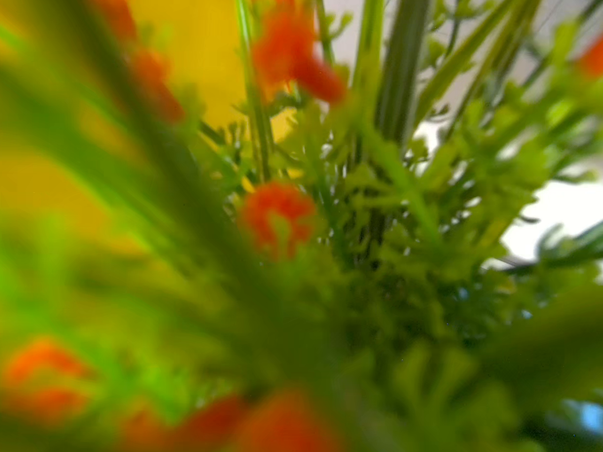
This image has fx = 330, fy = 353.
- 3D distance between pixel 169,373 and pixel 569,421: 9 cm.
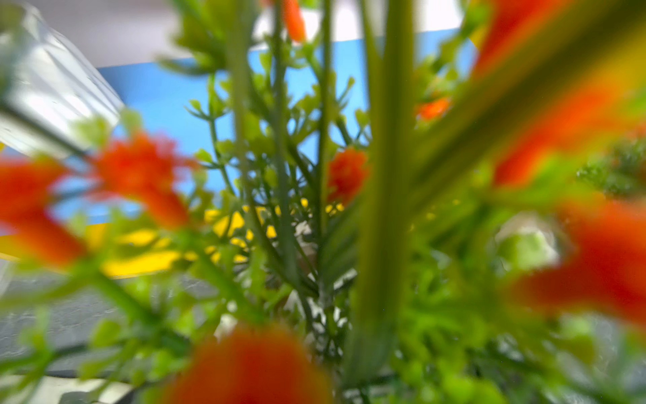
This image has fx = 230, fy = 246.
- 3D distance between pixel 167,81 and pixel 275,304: 29 cm.
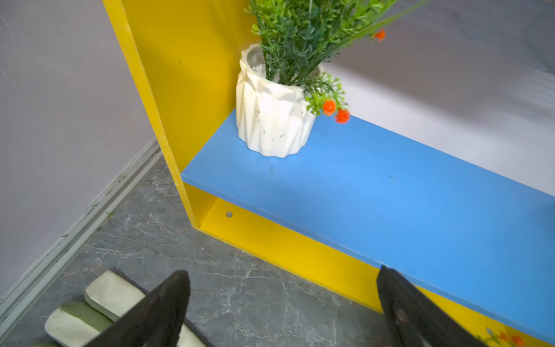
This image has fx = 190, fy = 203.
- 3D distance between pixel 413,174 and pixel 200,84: 27 cm.
